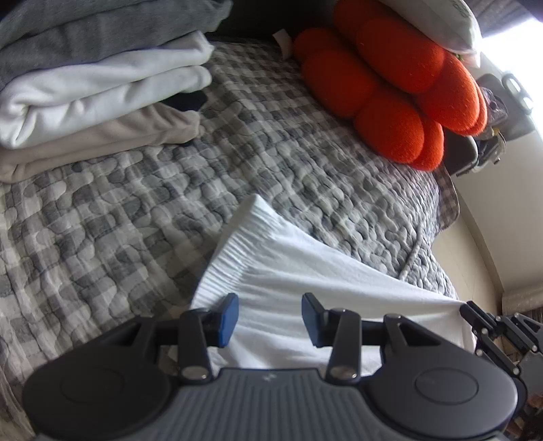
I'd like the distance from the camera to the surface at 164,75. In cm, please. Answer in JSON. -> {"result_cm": 14.4}
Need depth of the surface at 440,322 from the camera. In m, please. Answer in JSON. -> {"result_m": 0.206}
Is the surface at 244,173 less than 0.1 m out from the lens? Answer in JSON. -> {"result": false}
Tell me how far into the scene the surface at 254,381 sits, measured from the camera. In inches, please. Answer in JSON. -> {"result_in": 2.5}
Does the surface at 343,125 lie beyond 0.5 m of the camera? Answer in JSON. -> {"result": false}
